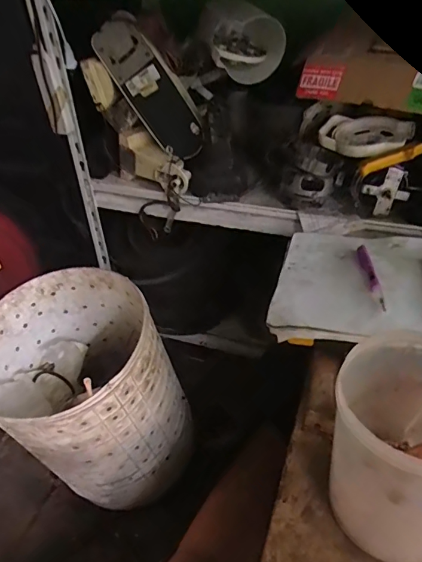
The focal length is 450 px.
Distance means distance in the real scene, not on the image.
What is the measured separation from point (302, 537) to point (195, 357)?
0.68 meters

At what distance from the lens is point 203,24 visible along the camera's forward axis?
81.6 cm

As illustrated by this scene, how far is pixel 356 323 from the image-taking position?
55.1cm

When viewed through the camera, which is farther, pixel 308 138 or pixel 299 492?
pixel 308 138

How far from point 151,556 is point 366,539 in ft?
1.51

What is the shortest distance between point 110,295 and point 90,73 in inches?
15.77

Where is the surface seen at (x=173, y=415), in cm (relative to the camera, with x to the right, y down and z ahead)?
(-5.9, 21.2, 70.9)

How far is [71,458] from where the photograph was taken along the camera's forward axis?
616 mm

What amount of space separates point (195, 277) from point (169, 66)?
0.43 m

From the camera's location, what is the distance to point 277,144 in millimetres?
851

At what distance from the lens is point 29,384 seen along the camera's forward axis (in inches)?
26.36

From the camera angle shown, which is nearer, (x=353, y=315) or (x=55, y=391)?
(x=353, y=315)

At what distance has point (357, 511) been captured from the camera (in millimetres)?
408

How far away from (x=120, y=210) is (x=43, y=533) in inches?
24.39

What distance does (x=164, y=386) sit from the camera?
0.67 meters

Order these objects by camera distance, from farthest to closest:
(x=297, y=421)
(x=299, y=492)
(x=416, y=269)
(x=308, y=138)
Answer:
1. (x=308, y=138)
2. (x=416, y=269)
3. (x=297, y=421)
4. (x=299, y=492)

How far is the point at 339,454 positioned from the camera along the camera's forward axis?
1.324 ft

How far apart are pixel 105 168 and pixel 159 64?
245 mm

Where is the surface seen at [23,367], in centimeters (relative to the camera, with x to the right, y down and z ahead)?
(-30.8, 14.2, 73.7)

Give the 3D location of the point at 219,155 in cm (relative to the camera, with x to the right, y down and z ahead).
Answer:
(1.5, -23.2, 83.0)

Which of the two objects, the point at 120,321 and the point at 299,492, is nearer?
the point at 299,492

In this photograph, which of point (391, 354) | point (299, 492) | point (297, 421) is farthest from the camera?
point (297, 421)

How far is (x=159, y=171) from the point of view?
2.806ft
